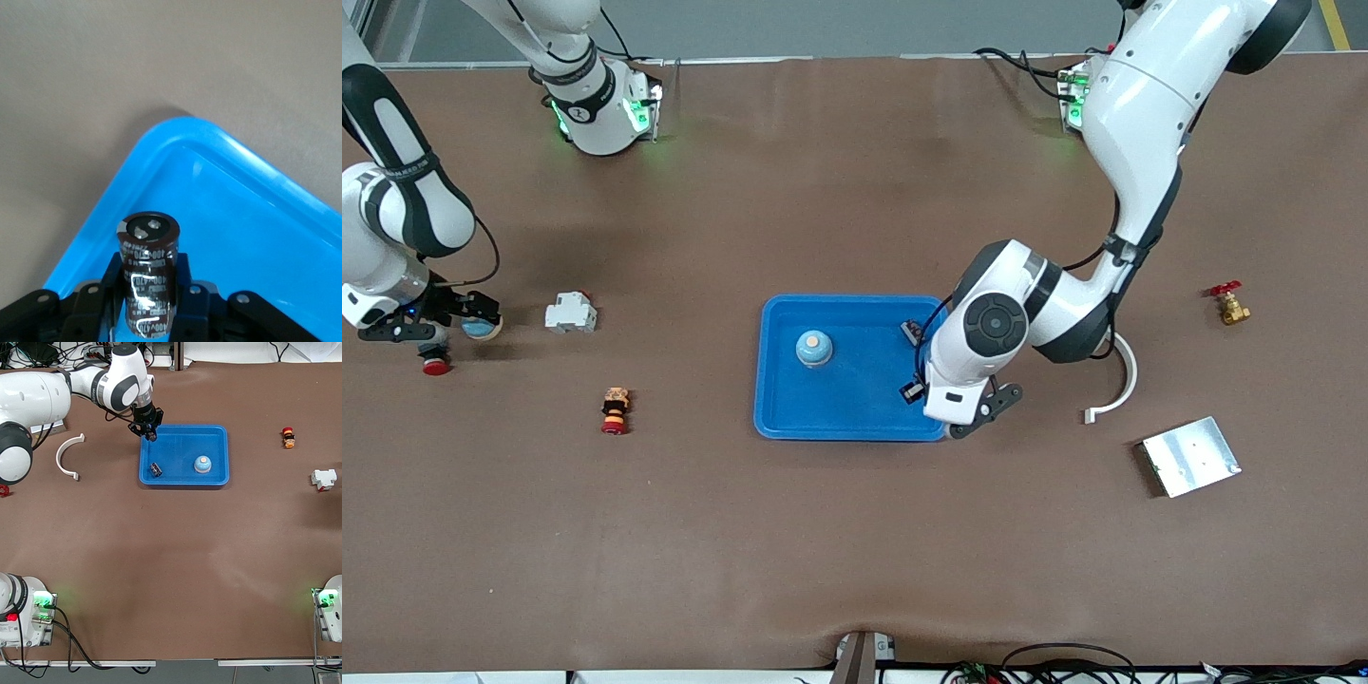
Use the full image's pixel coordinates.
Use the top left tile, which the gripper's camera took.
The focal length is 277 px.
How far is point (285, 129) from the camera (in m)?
0.20
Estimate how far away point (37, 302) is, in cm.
10.7
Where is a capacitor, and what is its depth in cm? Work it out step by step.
Location: (147, 275)
Endpoints: (124, 275), (176, 275)
Size in pixels = 176 - 124 = 52 px
Physical size ≈ 2.5 cm
Depth = focal length × physical size / size in pixels = 277 × 2.5 / 52 = 13.3 cm
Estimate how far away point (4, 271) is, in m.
0.23
